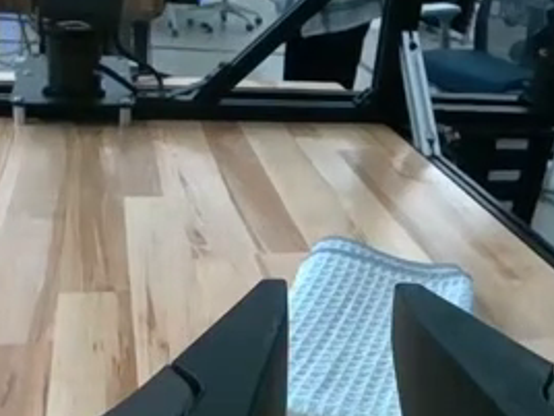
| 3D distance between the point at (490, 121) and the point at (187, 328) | 57 cm |
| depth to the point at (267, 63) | 81 cm |
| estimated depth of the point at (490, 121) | 84 cm |
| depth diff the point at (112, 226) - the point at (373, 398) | 18 cm |
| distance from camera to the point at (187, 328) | 40 cm |
